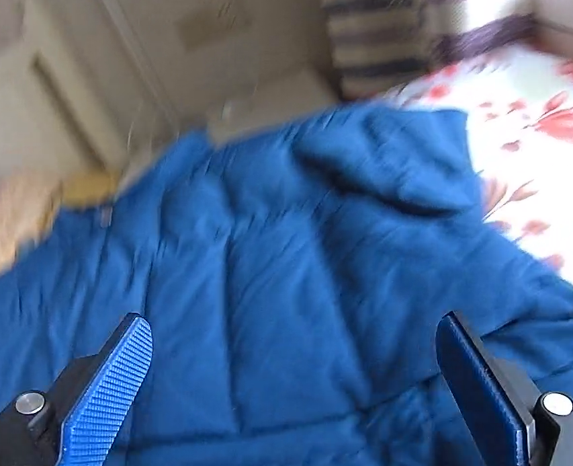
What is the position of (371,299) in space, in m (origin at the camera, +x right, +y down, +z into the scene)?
(0.032, 0.025, 0.155)

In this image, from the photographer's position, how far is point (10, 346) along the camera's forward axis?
21.5 centimetres

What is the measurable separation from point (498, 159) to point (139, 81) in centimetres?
95.5

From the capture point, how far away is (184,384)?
16.9cm

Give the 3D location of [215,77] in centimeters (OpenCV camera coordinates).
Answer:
(-18.2, -39.1, 98.8)

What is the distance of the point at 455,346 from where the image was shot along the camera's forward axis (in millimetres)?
94

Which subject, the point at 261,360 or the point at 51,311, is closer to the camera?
the point at 261,360

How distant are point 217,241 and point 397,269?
106mm

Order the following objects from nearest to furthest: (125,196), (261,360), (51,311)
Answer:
(261,360)
(51,311)
(125,196)

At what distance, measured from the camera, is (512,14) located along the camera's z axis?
0.304 meters

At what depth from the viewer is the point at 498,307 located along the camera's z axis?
0.415 ft

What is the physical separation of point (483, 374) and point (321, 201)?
14.3 centimetres

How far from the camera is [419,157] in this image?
8.26 inches

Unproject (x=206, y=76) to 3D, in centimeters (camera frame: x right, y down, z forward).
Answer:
(-20.4, -39.3, 98.6)

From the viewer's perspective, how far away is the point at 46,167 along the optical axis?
3.391 ft

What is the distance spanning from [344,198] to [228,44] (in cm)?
88.6

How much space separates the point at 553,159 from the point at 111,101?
3.393 feet

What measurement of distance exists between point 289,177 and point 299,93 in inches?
26.82

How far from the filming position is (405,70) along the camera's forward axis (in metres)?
0.662

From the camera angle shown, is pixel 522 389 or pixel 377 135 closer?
pixel 522 389

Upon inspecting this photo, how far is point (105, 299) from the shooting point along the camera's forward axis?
0.745 feet

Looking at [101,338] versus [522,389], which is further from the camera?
[101,338]

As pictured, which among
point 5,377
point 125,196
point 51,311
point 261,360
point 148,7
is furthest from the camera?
point 148,7
